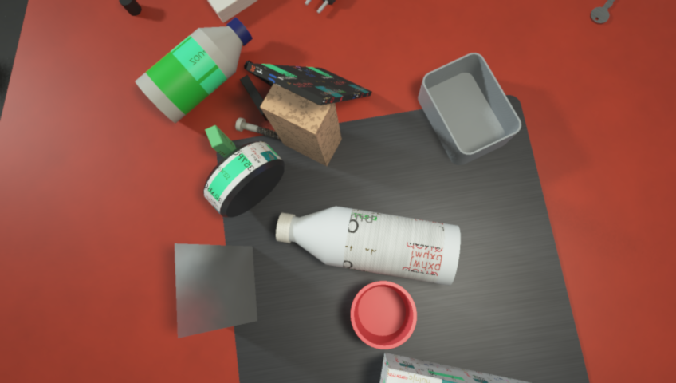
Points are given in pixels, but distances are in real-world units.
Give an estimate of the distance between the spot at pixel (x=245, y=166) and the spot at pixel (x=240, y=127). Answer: 100 mm
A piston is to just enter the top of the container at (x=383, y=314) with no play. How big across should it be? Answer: 56 mm
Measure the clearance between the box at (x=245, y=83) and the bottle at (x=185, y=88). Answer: 10 mm
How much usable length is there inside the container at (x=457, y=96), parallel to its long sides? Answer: 95 mm
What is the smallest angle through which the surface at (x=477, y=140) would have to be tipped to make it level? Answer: 0°
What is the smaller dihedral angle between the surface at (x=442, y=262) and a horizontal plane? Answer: 19°
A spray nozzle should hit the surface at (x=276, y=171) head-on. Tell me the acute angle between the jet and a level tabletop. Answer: 0°
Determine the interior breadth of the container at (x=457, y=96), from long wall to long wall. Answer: 67 mm
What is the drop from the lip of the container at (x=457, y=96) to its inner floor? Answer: 43 mm
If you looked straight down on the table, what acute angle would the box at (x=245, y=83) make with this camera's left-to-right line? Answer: 57°
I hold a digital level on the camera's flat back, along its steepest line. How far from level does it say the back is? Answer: 11°
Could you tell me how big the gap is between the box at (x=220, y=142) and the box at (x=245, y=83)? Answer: 45 mm
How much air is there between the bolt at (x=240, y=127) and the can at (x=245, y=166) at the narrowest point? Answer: 25 mm
